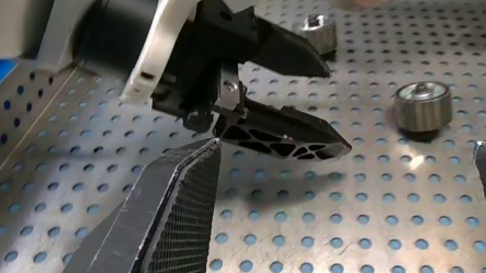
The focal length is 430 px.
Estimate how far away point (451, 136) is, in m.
0.274
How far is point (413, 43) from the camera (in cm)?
36.0
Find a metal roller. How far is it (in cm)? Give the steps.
Location: (422, 103)
Edge pixels: (395, 106), (451, 106)
Size in the image = 451 - 395 = 56 px
Physical size ≈ 3.4 cm
Distance = focal length × physical size / size in the image = 430 × 3.4 / 56 = 26.1 cm
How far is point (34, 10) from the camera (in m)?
0.159
